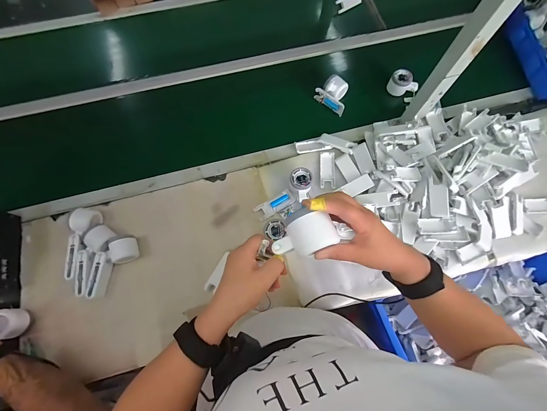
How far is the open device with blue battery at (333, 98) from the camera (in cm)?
77.7
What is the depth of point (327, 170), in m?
0.71
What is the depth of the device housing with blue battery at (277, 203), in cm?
68.9
